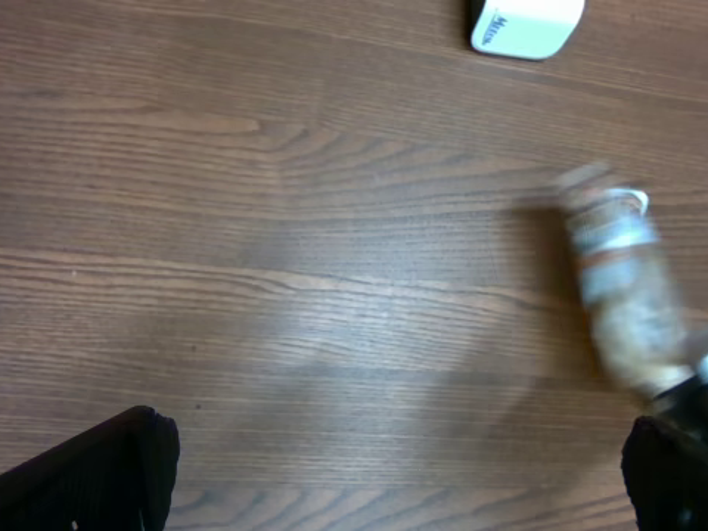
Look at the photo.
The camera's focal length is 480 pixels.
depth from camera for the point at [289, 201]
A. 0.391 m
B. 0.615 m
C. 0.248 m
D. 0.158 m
A
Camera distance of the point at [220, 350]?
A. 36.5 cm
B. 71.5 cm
A
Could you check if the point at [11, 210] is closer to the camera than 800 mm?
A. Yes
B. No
A
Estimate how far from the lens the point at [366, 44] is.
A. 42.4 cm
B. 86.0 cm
A
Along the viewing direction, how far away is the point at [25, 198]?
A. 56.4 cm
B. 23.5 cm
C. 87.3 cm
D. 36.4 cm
D
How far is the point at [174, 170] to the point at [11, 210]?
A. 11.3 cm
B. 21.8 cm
A
